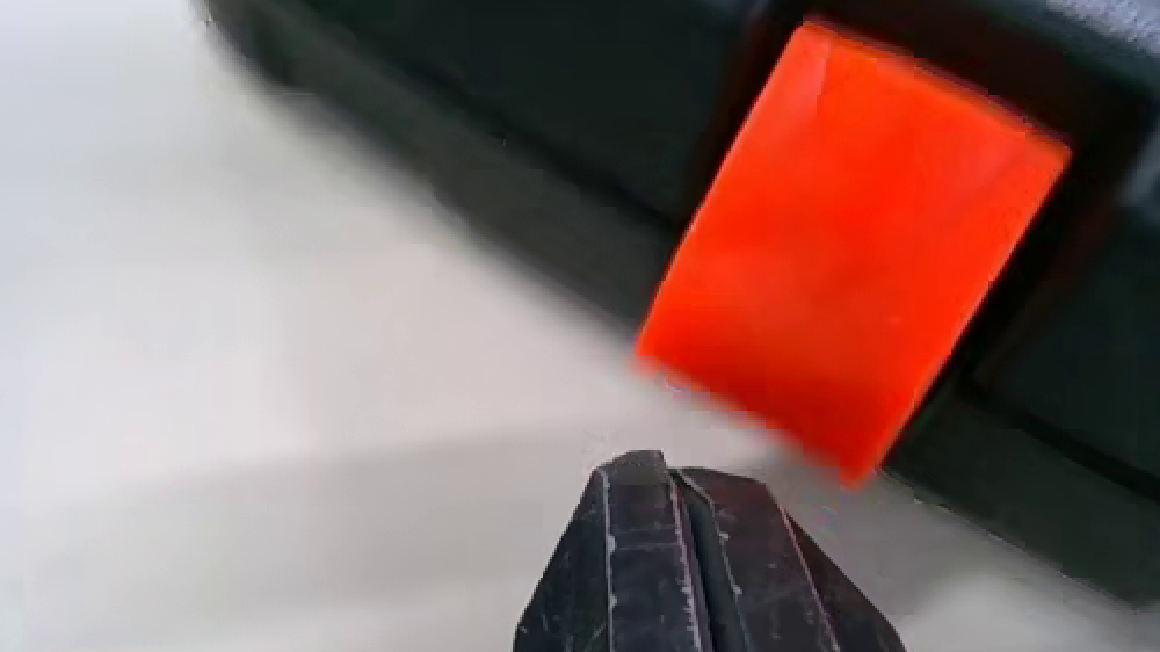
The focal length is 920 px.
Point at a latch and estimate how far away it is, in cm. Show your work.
Position in the image: (864, 233)
Endpoints: (750, 413), (944, 73)
Apparent span = sqrt((944 - 750)^2 + (413 - 73)^2) = 391 px
Physical span: about 3.7 cm
Distance = focal length * physical span / apparent span = 920 * 3.7 / 391 = 8.7 cm
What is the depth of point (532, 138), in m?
0.124
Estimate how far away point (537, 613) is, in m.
0.074
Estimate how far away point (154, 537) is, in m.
0.135
